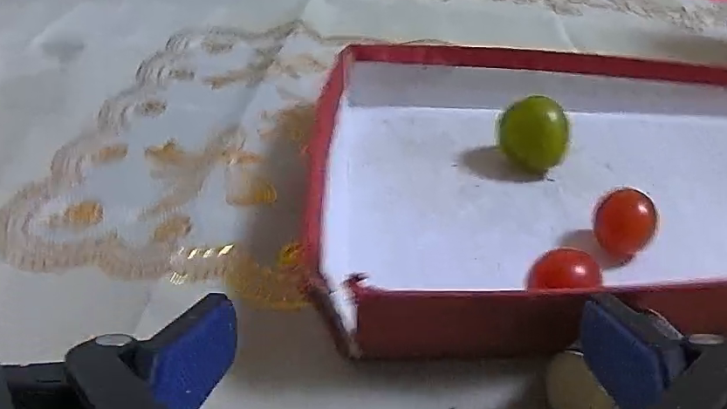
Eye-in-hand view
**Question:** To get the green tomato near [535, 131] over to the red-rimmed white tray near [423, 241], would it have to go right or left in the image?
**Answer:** left

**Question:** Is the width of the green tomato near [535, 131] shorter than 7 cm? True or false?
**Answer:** true

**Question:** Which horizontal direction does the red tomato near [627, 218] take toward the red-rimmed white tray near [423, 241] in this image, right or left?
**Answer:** left

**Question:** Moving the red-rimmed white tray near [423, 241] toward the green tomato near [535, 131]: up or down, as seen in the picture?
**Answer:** up

